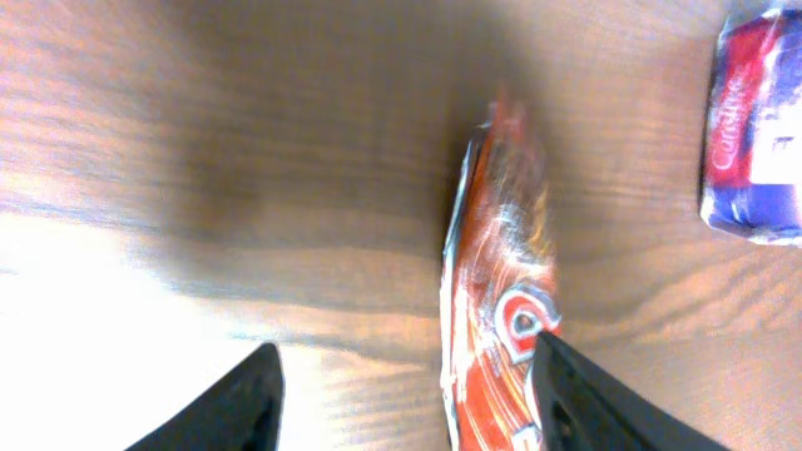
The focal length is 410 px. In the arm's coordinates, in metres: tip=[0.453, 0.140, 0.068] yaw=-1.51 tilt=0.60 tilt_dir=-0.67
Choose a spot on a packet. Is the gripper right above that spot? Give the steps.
Packet: pixel (499, 286)
Going straight down, the gripper lands at: (321, 312)
Offset right in the image ≈ 0.062 m
Offset up in the image ≈ 0.011 m
Image right, in the arm's axes = (cos(yaw), sin(yaw)) = (cos(-1.51), sin(-1.51)) = (0.061, -0.998)
Image up, in the arm's axes = (-sin(yaw), cos(yaw)) = (0.998, 0.061)
Move = offset right · image right + offset up · image up = 0.062 · (0.061, -0.998) + 0.011 · (0.998, 0.061) = (0.015, -0.061) m
Goal = tip + move = (0.453, 0.140) + (0.015, -0.061) = (0.468, 0.079) m
Length of the move = √(0.015² + (-0.061)²) = 0.063 m
Lined up (within 0.02 m)? 0.063 ≥ 0.02, so no
